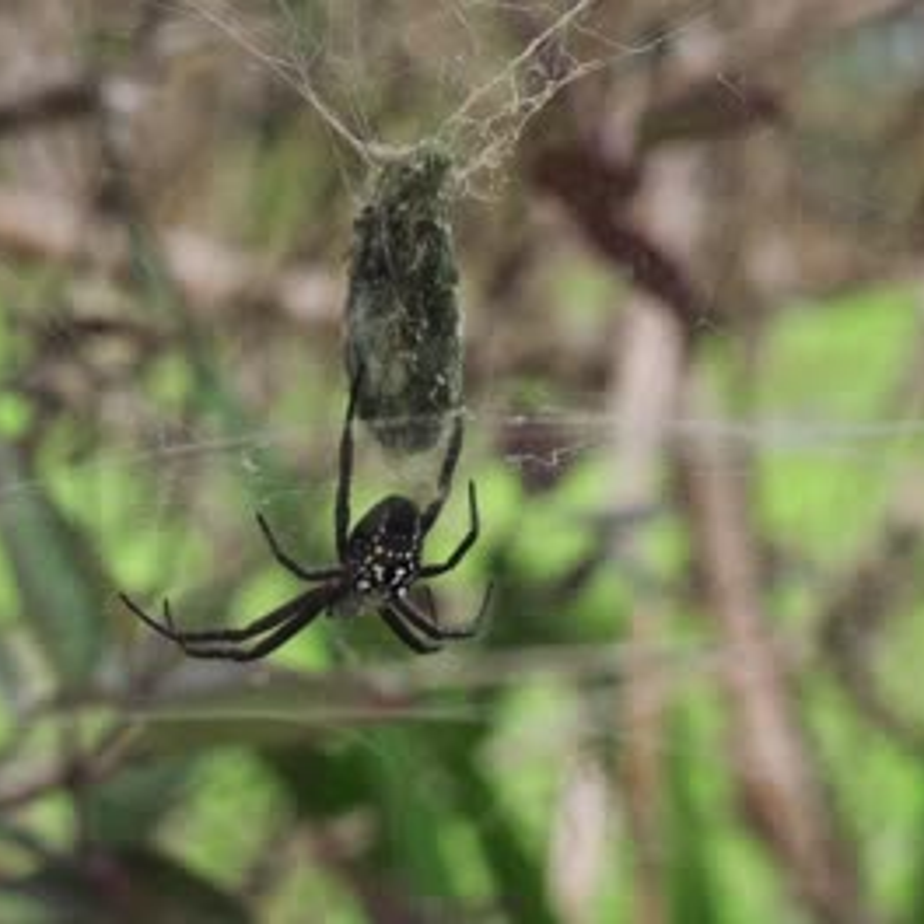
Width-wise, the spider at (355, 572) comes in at 3.2 centimetres.
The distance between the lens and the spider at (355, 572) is 29.9 centimetres.
